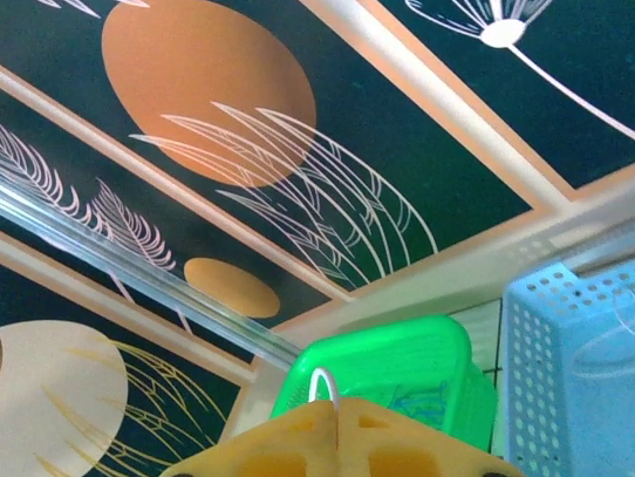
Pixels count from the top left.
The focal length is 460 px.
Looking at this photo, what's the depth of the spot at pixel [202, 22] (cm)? about 40.7 cm
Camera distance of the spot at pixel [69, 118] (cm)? about 56.5 cm
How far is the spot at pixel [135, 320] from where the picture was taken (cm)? about 79.3 cm
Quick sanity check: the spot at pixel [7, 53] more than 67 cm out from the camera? no
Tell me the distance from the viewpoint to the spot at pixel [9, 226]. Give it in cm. about 74.0 cm
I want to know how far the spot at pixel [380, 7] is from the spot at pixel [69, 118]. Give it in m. about 0.409 m
